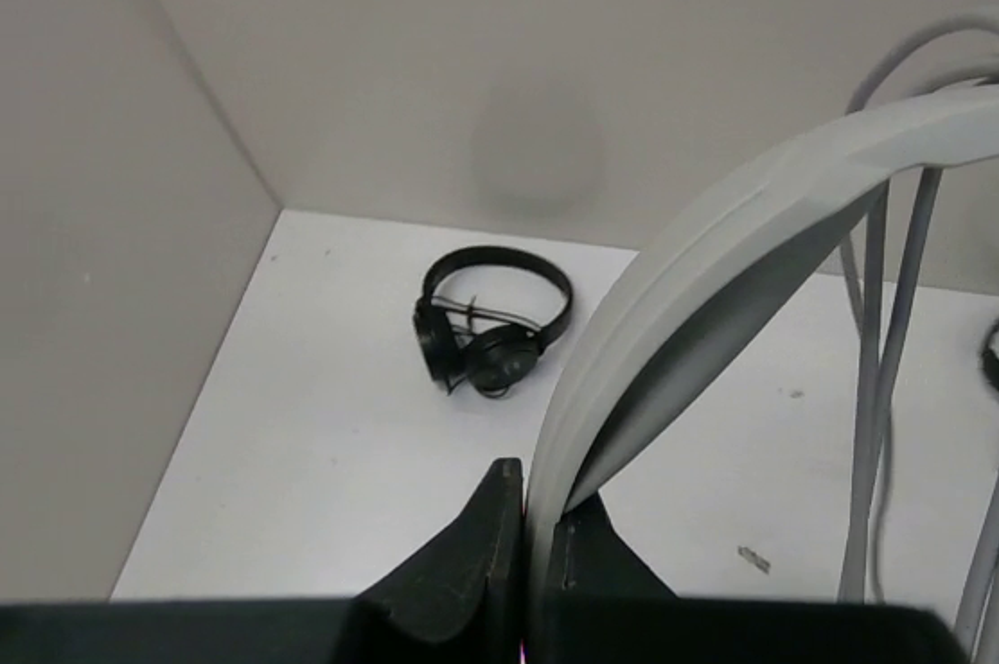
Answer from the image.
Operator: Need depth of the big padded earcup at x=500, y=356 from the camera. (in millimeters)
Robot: 637 millimeters.
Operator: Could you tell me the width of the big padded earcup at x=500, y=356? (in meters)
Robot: 0.069 meters.
